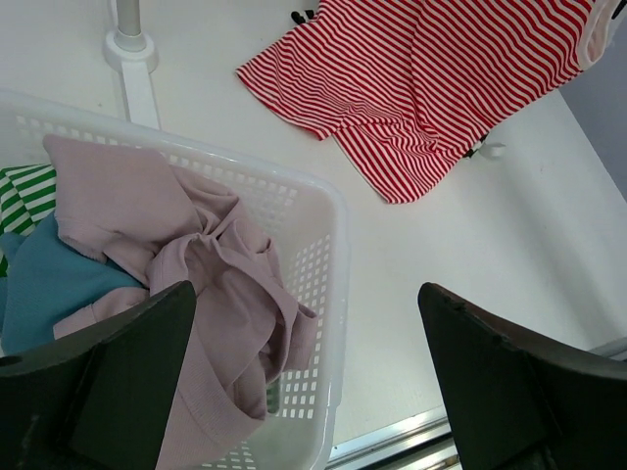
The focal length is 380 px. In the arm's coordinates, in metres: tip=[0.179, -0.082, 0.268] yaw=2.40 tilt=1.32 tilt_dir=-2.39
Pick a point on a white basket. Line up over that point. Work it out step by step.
White basket: at (299, 208)
Spot straight below the gripper: (249, 348)
Gap right in the picture ≈ 0.045 m
Gap up in the picture ≈ 0.150 m
Picture right, in the arm's axes = (cos(yaw), sin(yaw)) = (cos(2.40), sin(2.40)) = (-0.737, 0.675)
Picture up, in the arm's axes = (-sin(yaw), cos(yaw)) = (-0.675, -0.737)
Move = gap right × picture right + gap up × picture up = 0.045 × (-0.737, 0.675) + 0.150 × (-0.675, -0.737) = (-0.134, -0.080) m
Target = tip + move = (0.179, -0.082) + (-0.134, -0.080) = (0.045, -0.162) m
Length of the move = √((-0.134)² + (-0.080)²) = 0.156 m
Lined up before moving (within 0.02 m)? 0.156 ≥ 0.02, so no
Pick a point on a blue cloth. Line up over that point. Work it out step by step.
Blue cloth: at (53, 281)
Spot straight below the gripper: (249, 348)
Gap right in the picture ≈ -0.134 m
Gap up in the picture ≈ 0.032 m
Picture right, in the arm's axes = (cos(yaw), sin(yaw)) = (cos(2.40), sin(2.40)) = (-0.737, 0.675)
Picture up, in the arm's axes = (-sin(yaw), cos(yaw)) = (-0.675, -0.737)
Move = gap right × picture right + gap up × picture up = -0.134 × (-0.737, 0.675) + 0.032 × (-0.675, -0.737) = (0.077, -0.114) m
Target = tip + move = (0.179, -0.082) + (0.077, -0.114) = (0.256, -0.196) m
Length of the move = √(0.077² + (-0.114)²) = 0.138 m
Lined up before moving (within 0.02 m)? 0.138 ≥ 0.02, so no
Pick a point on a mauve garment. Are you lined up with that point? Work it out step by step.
Mauve garment: at (170, 225)
Spot straight below the gripper: (249, 348)
Gap right in the picture ≈ -0.068 m
Gap up in the picture ≈ 0.087 m
Picture right, in the arm's axes = (cos(yaw), sin(yaw)) = (cos(2.40), sin(2.40)) = (-0.737, 0.675)
Picture up, in the arm's axes = (-sin(yaw), cos(yaw)) = (-0.675, -0.737)
Move = gap right × picture right + gap up × picture up = -0.068 × (-0.737, 0.675) + 0.087 × (-0.675, -0.737) = (-0.009, -0.110) m
Target = tip + move = (0.179, -0.082) + (-0.009, -0.110) = (0.170, -0.192) m
Length of the move = √((-0.009)² + (-0.110)²) = 0.110 m
Lined up (within 0.02 m)? 0.110 ≥ 0.02, so no
